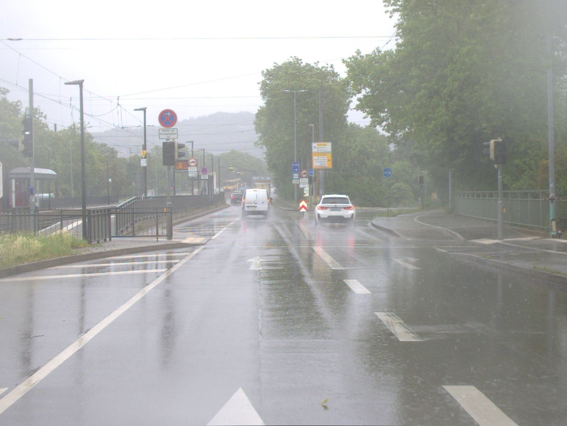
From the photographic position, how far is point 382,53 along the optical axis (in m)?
67.5

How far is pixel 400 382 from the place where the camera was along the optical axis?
1001 centimetres

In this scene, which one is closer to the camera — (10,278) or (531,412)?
(531,412)

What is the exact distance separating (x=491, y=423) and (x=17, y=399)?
3474 millimetres

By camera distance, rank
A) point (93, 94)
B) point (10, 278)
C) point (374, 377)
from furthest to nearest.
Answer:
point (93, 94)
point (10, 278)
point (374, 377)

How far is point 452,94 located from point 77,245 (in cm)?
4235

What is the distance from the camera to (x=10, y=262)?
72.8ft

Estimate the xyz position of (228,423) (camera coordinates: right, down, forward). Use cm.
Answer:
(-37, 142, 827)

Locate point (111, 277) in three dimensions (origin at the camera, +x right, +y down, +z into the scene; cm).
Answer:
(-311, 115, 2198)

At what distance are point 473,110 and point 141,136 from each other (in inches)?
1153

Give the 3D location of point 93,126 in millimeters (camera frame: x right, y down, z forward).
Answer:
(-5432, -2457, 34828)

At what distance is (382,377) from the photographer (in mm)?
10144

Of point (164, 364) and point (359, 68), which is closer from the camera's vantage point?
point (164, 364)

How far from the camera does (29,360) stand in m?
11.1

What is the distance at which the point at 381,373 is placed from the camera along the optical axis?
10.3 m

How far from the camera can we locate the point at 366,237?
5365cm

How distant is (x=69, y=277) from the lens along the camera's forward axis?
2171 centimetres

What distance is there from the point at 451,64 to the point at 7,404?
2386 inches

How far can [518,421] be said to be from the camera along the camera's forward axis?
8151 millimetres

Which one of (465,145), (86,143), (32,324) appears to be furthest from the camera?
(465,145)

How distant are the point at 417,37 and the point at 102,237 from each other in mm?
38269

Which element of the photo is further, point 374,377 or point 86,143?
point 86,143

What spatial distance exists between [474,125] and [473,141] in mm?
1380
